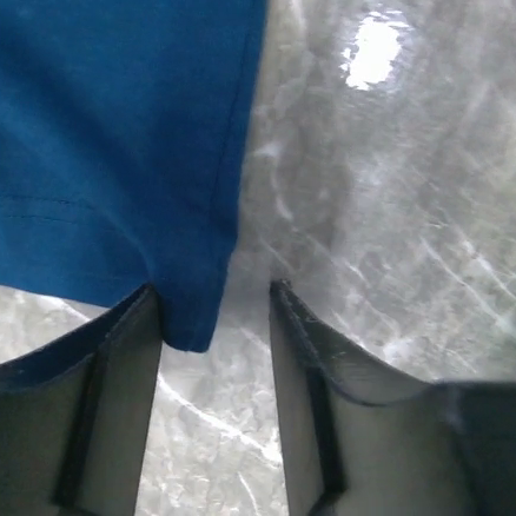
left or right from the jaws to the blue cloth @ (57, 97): Left
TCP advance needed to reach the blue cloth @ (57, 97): 2.4 centimetres
